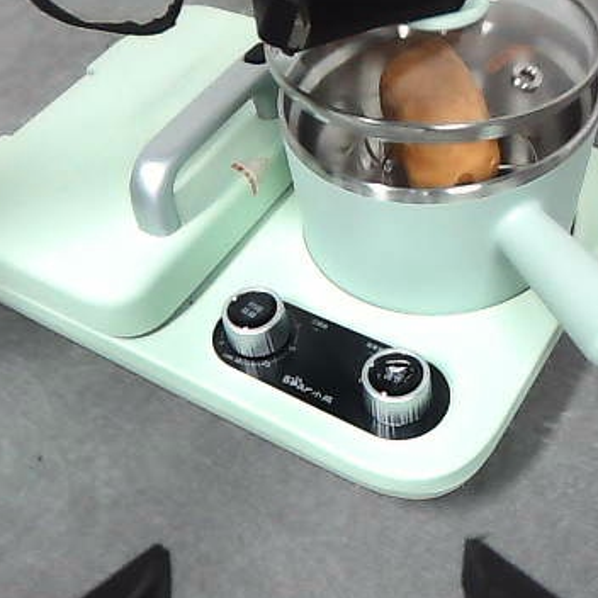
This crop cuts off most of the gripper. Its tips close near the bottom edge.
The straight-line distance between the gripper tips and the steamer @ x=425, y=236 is 25.5cm.
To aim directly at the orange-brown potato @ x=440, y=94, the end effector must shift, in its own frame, up.
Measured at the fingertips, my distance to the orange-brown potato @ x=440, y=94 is 30.3cm.
